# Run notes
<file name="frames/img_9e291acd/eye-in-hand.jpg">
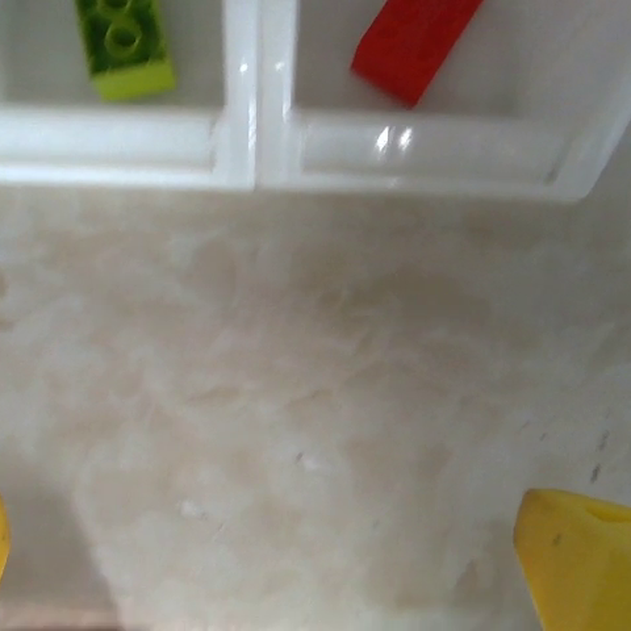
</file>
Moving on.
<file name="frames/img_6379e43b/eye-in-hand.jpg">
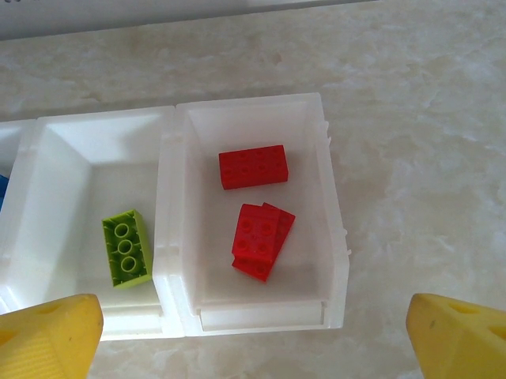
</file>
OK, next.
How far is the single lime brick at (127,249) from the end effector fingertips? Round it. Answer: About 9 in straight-line.
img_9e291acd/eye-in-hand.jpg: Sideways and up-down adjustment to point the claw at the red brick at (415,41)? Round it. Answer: 2 in to the right and 3 in up to line up with the red brick at (415,41).
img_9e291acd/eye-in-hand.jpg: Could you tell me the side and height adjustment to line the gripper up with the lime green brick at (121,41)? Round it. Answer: Jog 2 in to the left and 3 in up.
